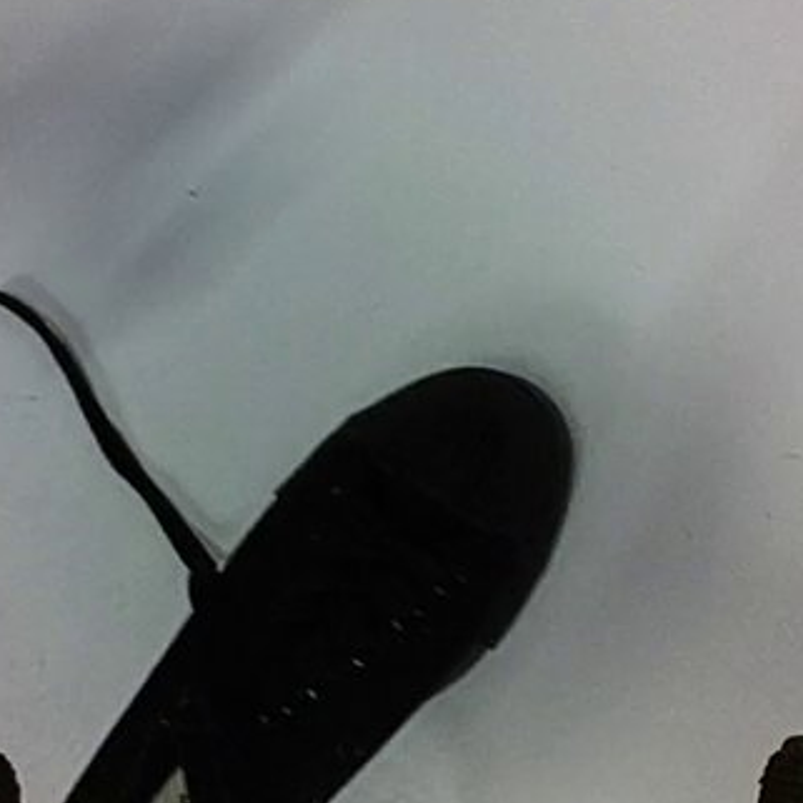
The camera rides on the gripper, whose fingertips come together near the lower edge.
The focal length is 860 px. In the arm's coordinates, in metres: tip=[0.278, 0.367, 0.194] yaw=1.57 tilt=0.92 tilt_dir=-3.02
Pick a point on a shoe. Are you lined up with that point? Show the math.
Shoe: at (396, 556)
Going straight down, the gripper lands at: (492, 765)
Offset right in the picture ~ -0.024 m
Offset up in the picture ~ 0.064 m
Picture right, in the arm's axes = (cos(yaw), sin(yaw)) = (cos(1.57), sin(1.57)) = (0.001, 1.000)
Picture up, in the arm's axes = (-sin(yaw), cos(yaw)) = (-1.000, 0.001)
Move = offset right * picture right + offset up * picture up = -0.024 * (0.001, 1.000) + 0.064 * (-1.000, 0.001) = (-0.064, -0.024) m
Goal = tip + move = (0.278, 0.367) + (-0.064, -0.024) = (0.214, 0.343) m
Distance to move = sqrt((-0.064)**2 + (-0.024)**2) = 0.068 m
Lined up (within 0.02 m)? 0.068 >= 0.02, so no
